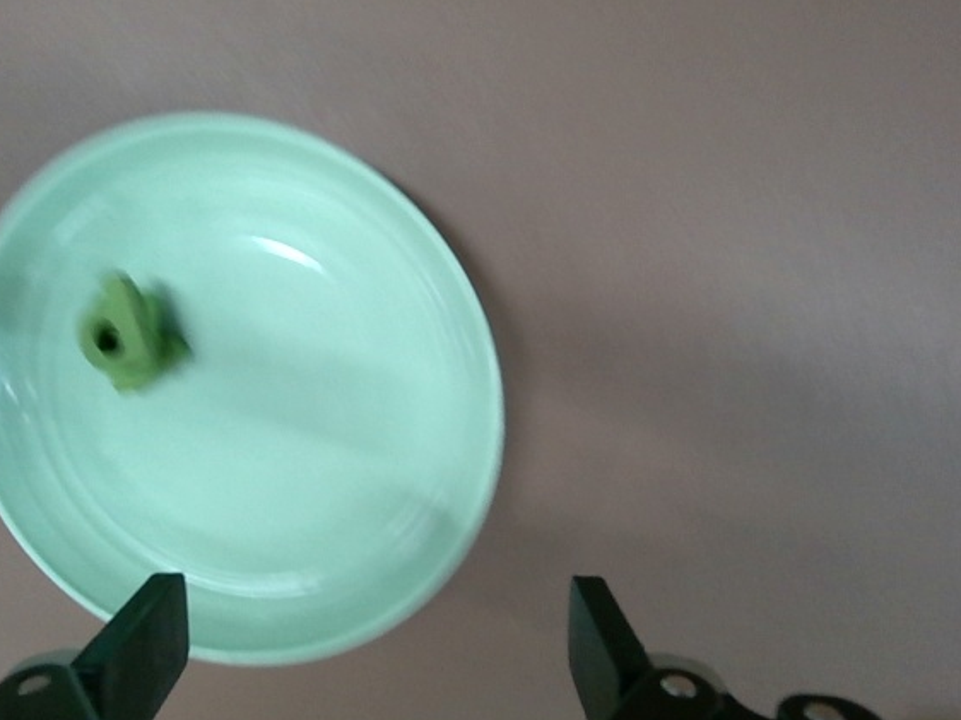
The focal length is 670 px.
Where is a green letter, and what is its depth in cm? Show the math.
Position in the image: (123, 332)
Endpoints: (95, 295), (163, 374)
Apparent size = sqrt((163 - 95)**2 + (374 - 295)**2) = 104 px
Actual size ~ 3.7 cm
Depth = focal length * actual size / apparent size = 670 * 3.7 / 104 = 23.8 cm
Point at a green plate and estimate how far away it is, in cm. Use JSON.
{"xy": [433, 493], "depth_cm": 24.9}
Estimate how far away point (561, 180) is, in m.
0.234
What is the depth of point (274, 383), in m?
0.255
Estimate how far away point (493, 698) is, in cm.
27.8
